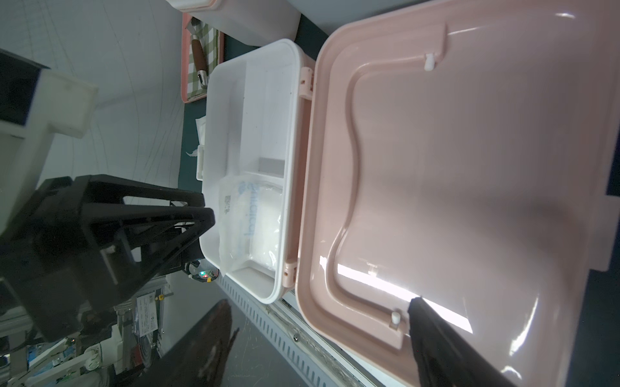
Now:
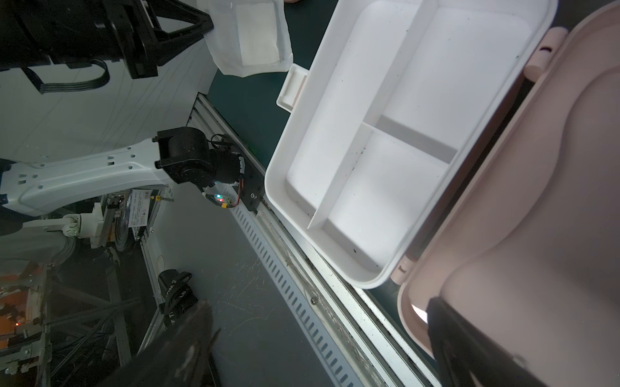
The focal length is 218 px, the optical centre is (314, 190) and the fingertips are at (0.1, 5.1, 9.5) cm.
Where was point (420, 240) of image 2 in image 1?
[289, 242]
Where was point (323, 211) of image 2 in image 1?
[241, 252]
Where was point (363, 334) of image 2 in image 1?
[342, 352]
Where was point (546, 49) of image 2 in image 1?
[303, 82]
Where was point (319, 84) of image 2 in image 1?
[216, 153]
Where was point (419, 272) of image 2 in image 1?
[302, 270]
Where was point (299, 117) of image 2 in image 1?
[209, 181]
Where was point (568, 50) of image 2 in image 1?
[325, 75]
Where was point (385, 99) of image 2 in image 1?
[257, 146]
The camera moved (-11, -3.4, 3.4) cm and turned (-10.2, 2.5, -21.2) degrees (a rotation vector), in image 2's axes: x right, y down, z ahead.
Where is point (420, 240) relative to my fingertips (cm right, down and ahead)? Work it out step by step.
Match in image 1: (289, 242)
Lens distortion: small
Without the rotation = (289, 242) rotated by (10.2, -2.5, 21.2) degrees = (270, 189)
Shift in x = 270 - 420 = -150 px
Pixels from centre = 270 - 314 = -44 px
Depth = (focal length * move right - pixels from centre * move ahead) / shift = (218 * (-11) - (-44) * 3.4) / (-150) = (-2398 - (-149.6)) / (-150) = -2248.4 / (-150) = 15.0 cm
Right of the camera ≈ 7.3 cm
Down from the camera ≈ 3.2 cm
Offset = (right, down, depth) - fingertips = (7.3, 3.2, 15.0) - (0.1, 5.1, 9.5) = (7.2, -1.9, 5.5) cm
Would the fingertips close on that exact spot? no
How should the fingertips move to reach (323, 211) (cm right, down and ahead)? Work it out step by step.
Match in image 1: (241, 252)
Lens distortion: small
Without the rotation = (241, 252) rotated by (10.2, -2.5, 21.2) degrees = (222, 181)
Shift in x = 222 - 323 = -101 px
Pixels from centre = 222 - 314 = -92 px
Depth = (focal length * move right - pixels from centre * move ahead) / shift = (218 * (-11) - (-92) * 3.4) / (-101) = (-2398 - (-312.8)) / (-101) = -2085.2 / (-101) = 20.6 cm
Right of the camera = (x - centre x) * depth / focal length = (323 - 314) * 20.6 / 218 = 0.9 cm
Down from the camera = (y - centre y) * depth / focal length = (211 - 190) * 20.6 / 218 = 2.0 cm
Offset = (right, down, depth) - fingertips = (0.9, 2.0, 20.6) - (0.1, 5.1, 9.5) = (0.8, -3.1, 11.1) cm
Would the fingertips close on that exact spot? no
